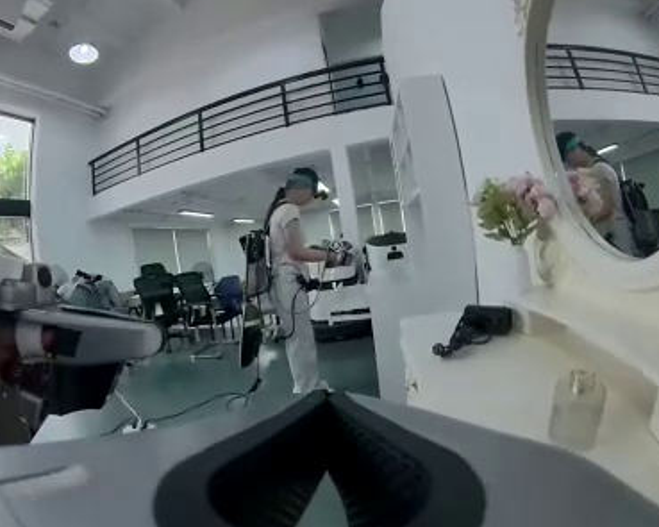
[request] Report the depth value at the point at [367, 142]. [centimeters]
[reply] The depth is 319 centimeters.
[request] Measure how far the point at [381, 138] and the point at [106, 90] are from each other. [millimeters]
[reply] Estimated: 5501 millimeters.
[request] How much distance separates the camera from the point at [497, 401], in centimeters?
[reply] That's 36 centimeters.
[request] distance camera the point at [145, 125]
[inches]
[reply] 152 inches from the camera.
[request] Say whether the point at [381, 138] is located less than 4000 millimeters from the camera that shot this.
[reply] Yes
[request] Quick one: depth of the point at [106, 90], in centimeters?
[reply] Roughly 388 centimeters from the viewpoint.
